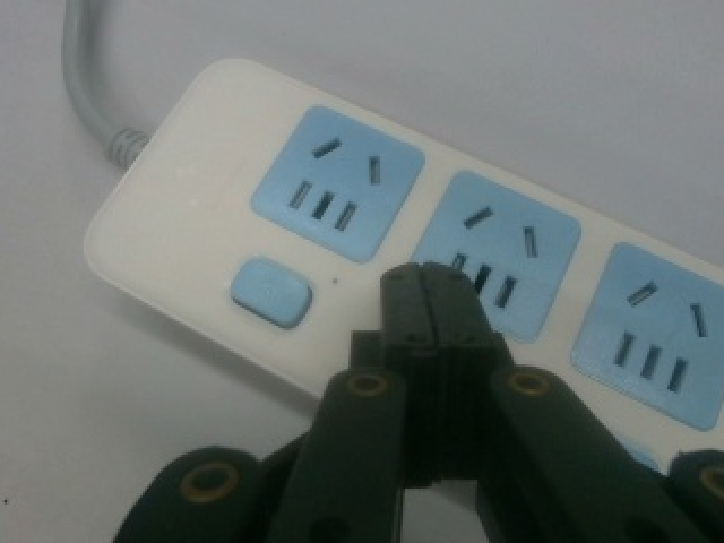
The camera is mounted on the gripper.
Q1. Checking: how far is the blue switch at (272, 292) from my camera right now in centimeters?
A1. 11.3 cm

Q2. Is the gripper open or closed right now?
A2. The gripper is closed.

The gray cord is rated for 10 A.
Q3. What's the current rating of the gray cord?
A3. It's rated for 10 A.

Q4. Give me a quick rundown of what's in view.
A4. A white power strip with blue socket panels lies at an angle on a plain pale surface, with a gray cord coming out of its upper-left end. A dark gripper reaches in from the bottom and covers part of the strip. A blue button is visible at the left end.

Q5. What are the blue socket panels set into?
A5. The white power strip

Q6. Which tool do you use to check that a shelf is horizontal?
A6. A spirit level

